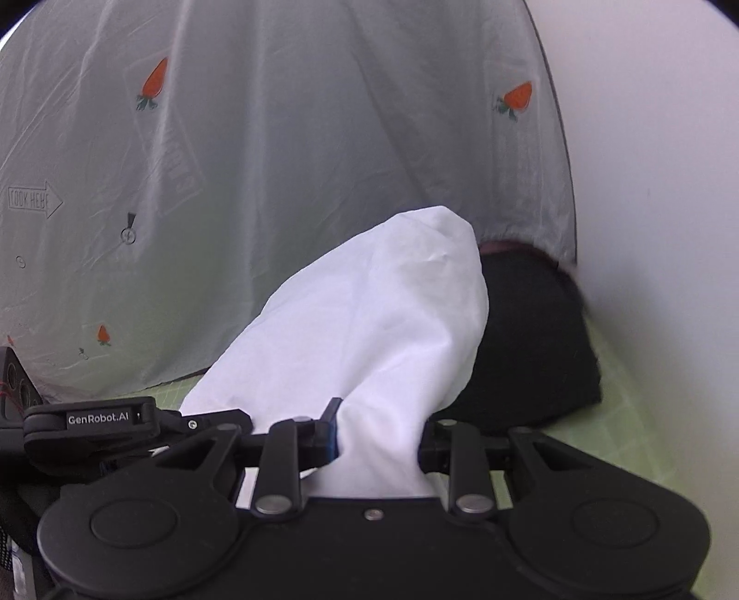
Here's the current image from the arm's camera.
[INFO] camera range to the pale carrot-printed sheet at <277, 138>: 0.36 metres.
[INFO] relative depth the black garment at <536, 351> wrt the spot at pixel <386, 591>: 0.31 metres.
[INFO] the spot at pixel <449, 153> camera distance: 0.42 metres.
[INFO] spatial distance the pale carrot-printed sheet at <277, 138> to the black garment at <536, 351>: 0.39 metres.
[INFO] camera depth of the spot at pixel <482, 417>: 0.33 metres.
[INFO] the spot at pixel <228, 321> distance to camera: 0.57 metres.
